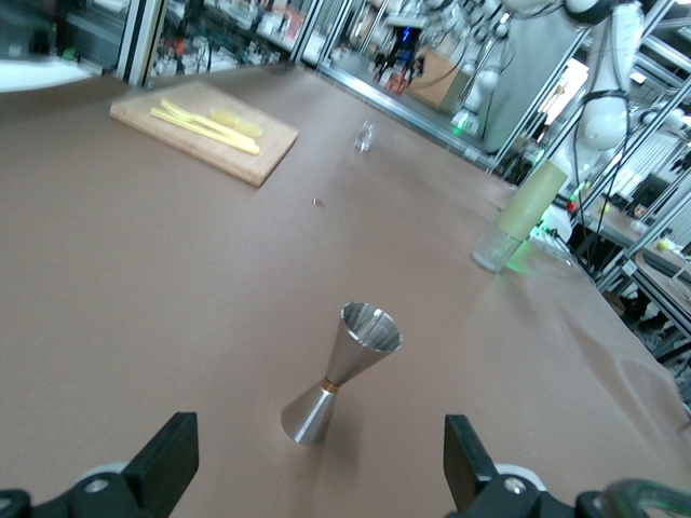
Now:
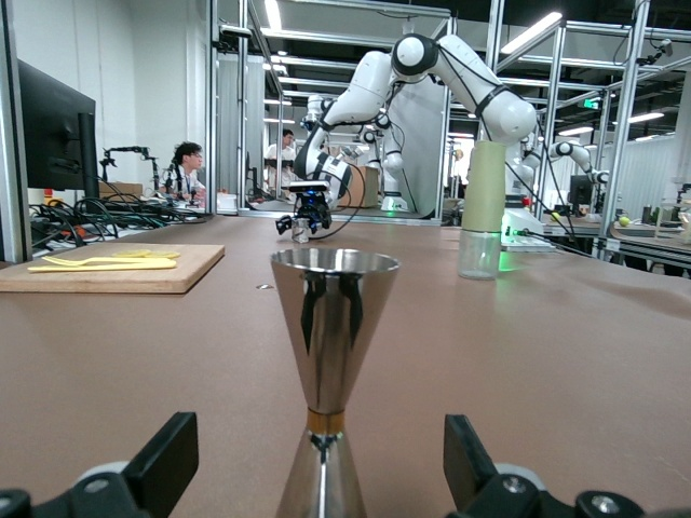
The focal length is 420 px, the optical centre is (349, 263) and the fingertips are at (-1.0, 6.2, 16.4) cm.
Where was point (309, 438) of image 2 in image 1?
[318, 389]
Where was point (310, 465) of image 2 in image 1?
[311, 402]
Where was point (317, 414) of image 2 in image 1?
[328, 382]
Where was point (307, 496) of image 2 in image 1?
[302, 414]
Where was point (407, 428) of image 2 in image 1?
[371, 383]
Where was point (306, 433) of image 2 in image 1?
[317, 385]
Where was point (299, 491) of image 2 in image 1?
[299, 410]
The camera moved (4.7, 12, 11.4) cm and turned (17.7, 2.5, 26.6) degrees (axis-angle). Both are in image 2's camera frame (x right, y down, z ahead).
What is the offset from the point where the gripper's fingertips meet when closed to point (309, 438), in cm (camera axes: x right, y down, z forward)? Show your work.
Match in image 1: (318, 389)
Lens distortion: small
Without the rotation = (318, 389) rotated by (-17.7, -2.5, -26.6) degrees = (396, 551)
Disparity in y = 551 - 438 = 113 px
Pixels from centre = 551 - 263 = 288 px
Depth = (focal length * move down - pixels from centre * move ahead) / disparity = (420 * 12 - 288 * 11.4) / 113 = (5040 - 3283.2) / 113 = 1756.8 / 113 = 15.5 cm
Right of the camera = (x - centre x) * depth / focal length = (309 - 349) * 15.5 / 420 = -1.5 cm
Down from the camera = (y - centre y) * depth / focal length = (438 - 263) * 15.5 / 420 = 6.5 cm
From the fingertips = (right, down, depth) - fingertips = (-1.5, 6.5, 15.5) - (-1.0, 6.2, 16.4) = (-0.5, 0.3, -0.9) cm
If I closed now, would that point be between the fingertips? yes
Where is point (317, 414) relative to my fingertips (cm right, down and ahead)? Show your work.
Match in image 1: (328, 382)
Lens distortion: small
Without the rotation = (328, 382) rotated by (-17.7, -2.5, -26.6) degrees = (402, 537)
Disparity in y = 537 - 414 = 123 px
Pixels from centre = 537 - 263 = 274 px
Depth = (focal length * move down - pixels from centre * move ahead) / disparity = (420 * 12 - 274 * 11.4) / 123 = (5040 - 3123.6) / 123 = 1916.4 / 123 = 15.6 cm
Right of the camera = (x - centre x) * depth / focal length = (317 - 349) * 15.6 / 420 = -1.2 cm
Down from the camera = (y - centre y) * depth / focal length = (414 - 263) * 15.6 / 420 = 5.6 cm
From the fingertips = (right, down, depth) - fingertips = (-1.2, 5.6, 15.6) - (-1.0, 6.2, 16.4) = (-0.2, -0.6, -0.8) cm
If I closed now, would that point be between the fingertips? yes
